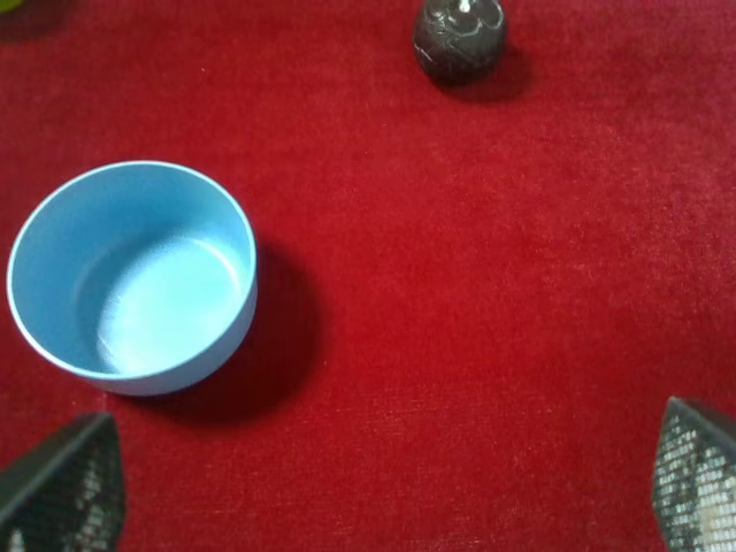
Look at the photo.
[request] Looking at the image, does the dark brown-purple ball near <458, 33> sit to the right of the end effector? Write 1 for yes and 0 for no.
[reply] 1
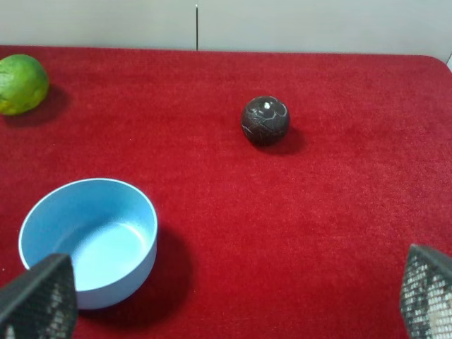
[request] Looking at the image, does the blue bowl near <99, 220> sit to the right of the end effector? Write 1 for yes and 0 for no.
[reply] 0
